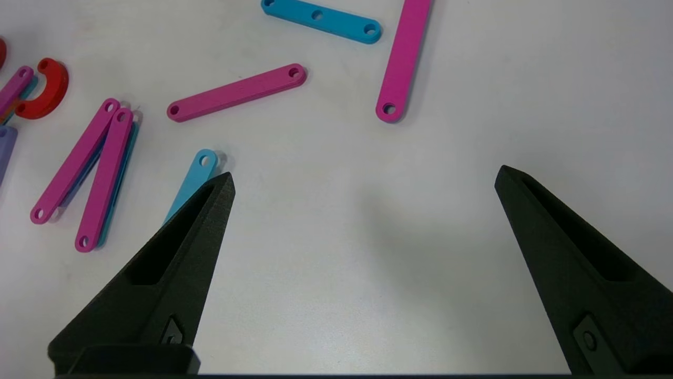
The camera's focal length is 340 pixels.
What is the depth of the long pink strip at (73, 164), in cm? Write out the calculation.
Physical span ≈ 12.9 cm
Edge pixels: (35, 223), (117, 100)
Span in pixels = sqrt((117 - 35)^2 + (223 - 100)^2) = 148 px
Distance from the camera = focal length * physical span / span in pixels = 340 * 12.9 / 148 = 29.6 cm
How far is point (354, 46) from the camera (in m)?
0.281
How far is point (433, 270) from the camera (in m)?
0.224
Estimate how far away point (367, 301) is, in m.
0.228
